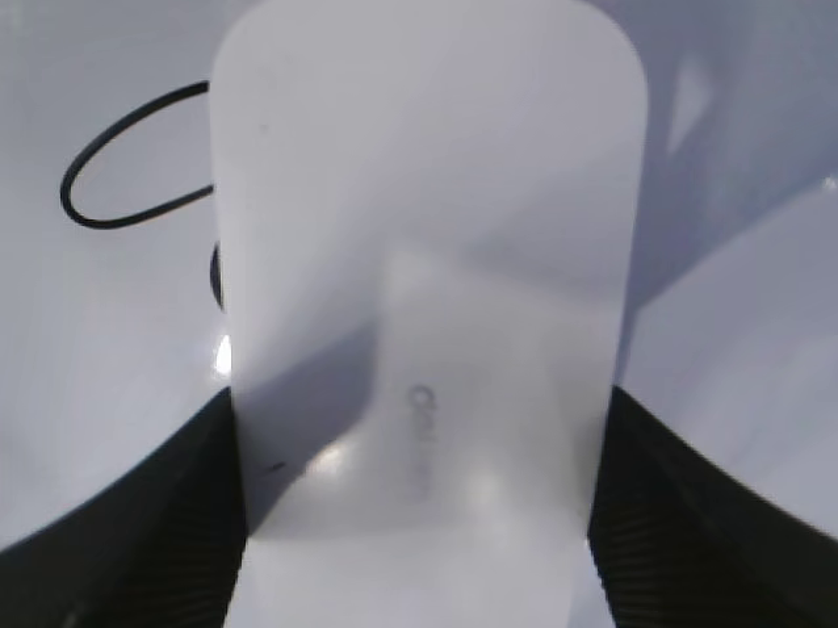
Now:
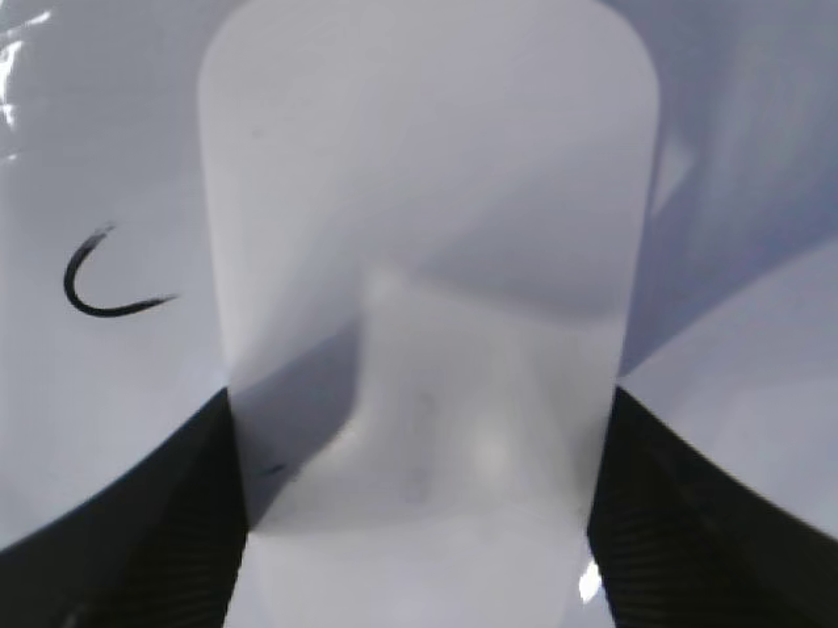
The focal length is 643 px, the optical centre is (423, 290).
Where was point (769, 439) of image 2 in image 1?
[726, 384]
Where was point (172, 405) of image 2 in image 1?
[158, 329]
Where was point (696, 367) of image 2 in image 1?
[661, 309]
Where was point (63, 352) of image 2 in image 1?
[53, 270]
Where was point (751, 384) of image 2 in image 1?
[712, 328]
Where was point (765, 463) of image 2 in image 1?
[722, 408]
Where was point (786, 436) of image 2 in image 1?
[742, 382]
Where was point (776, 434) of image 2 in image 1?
[734, 379]
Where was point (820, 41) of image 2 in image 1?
out of view
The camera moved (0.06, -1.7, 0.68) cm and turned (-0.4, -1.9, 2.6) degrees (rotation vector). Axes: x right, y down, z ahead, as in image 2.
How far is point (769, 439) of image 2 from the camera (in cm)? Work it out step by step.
Same point in image 1: (726, 384)
Lens distortion: small
With the camera's turn undone = (726, 384) rotated by (0.4, 1.9, -2.6) degrees = (756, 366)
Parallax in y = 366 − 439 = -73 px
Pixels from centre = 366 − 290 = 76 px
Depth = (focal length × move down − pixels from centre × move ahead) ÷ parallax = (643 × (-1.7) − 76 × 0.68) ÷ (-73) = (-1093.1 − 51.68) ÷ (-73) = -1144.78 ÷ (-73) = 15.7 cm
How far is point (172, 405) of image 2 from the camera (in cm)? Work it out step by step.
Same point in image 1: (158, 329)
Lens distortion: small
With the camera's turn undone = (158, 329) rotated by (0.4, 1.9, -2.6) degrees = (185, 335)
Parallax in y = 335 − 405 = -70 px
Pixels from centre = 335 − 290 = 45 px
Depth = (focal length × move down − pixels from centre × move ahead) ÷ parallax = (643 × (-1.7) − 45 × 0.68) ÷ (-70) = (-1093.1 − 30.6) ÷ (-70) = -1123.7 ÷ (-70) = 16.1 cm
